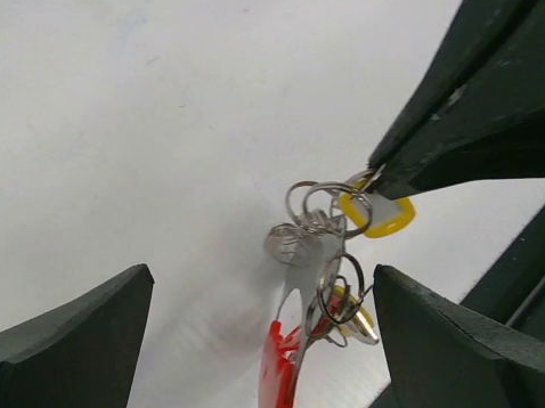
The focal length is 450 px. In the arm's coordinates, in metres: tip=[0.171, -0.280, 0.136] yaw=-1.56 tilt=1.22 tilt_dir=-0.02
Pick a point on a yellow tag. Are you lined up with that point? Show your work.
Yellow tag: at (391, 214)
Where the gripper would land if lowered straight down: (248, 321)
Error right in the picture: about 0.049 m
Error up in the picture: about 0.023 m
Picture right, in the arm's axes = (cos(yaw), sin(yaw)) = (cos(-1.56), sin(-1.56)) = (0.011, -1.000)
Picture up, in the arm's axes = (-sin(yaw), cos(yaw)) = (1.000, 0.011)
Move = error right * picture right + error up * picture up = 0.049 * (0.011, -1.000) + 0.023 * (1.000, 0.011) = (0.024, -0.049) m
Goal = tip + move = (0.171, -0.280) + (0.024, -0.049) = (0.195, -0.329) m
Length of the move = sqrt(0.024^2 + (-0.049)^2) = 0.055 m
Lined up (within 0.02 m)? 0.055 >= 0.02, so no
